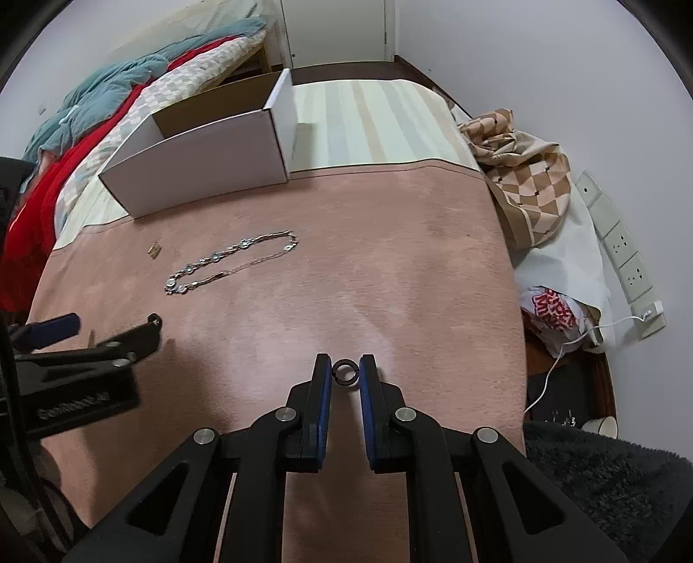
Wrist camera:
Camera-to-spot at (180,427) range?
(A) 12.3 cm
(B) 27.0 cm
A
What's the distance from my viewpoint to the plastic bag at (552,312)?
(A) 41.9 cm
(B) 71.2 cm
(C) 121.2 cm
A
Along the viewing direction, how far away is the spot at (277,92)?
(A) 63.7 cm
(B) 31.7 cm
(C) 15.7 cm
C
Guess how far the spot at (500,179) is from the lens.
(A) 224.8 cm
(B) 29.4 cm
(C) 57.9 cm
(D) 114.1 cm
C
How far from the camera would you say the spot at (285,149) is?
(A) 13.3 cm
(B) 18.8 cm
B
